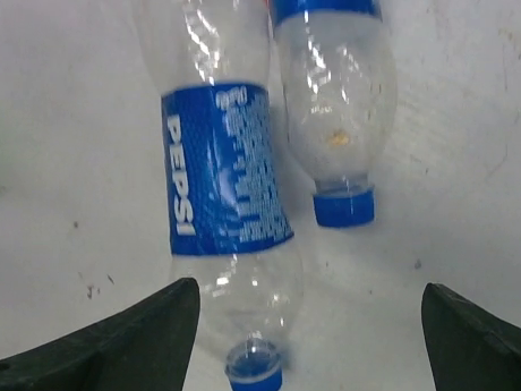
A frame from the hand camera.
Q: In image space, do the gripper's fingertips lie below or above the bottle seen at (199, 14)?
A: below
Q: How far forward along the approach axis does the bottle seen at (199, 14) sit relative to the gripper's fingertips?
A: roughly 0.122 metres
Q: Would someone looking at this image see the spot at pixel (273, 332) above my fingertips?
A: nope
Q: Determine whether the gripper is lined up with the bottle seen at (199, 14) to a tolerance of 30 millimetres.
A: nope
